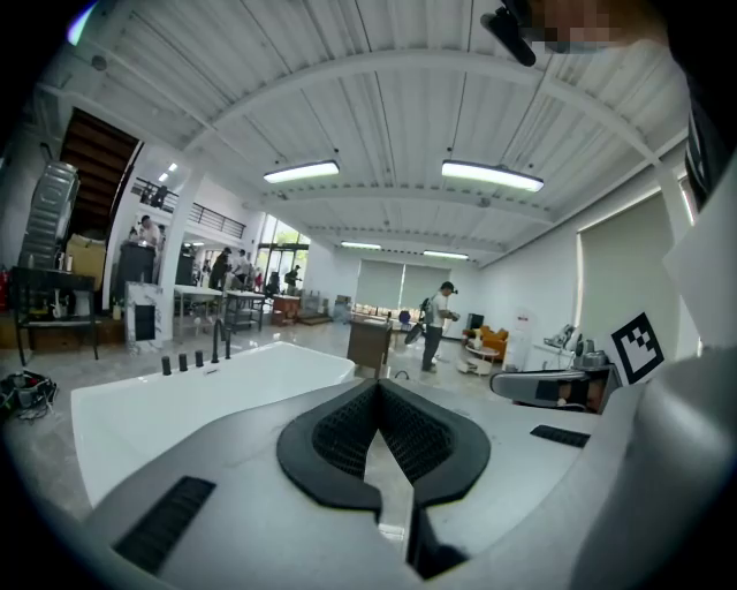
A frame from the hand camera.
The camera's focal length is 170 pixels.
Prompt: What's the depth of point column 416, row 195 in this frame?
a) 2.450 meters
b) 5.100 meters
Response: a

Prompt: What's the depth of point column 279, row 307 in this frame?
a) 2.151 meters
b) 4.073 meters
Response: b

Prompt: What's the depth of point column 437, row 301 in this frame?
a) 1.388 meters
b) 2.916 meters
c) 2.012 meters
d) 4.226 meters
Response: b

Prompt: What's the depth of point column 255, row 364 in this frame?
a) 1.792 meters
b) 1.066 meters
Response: b

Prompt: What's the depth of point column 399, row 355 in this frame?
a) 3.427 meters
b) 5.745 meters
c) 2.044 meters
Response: a

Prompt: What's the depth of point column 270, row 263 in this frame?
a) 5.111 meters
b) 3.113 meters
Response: a

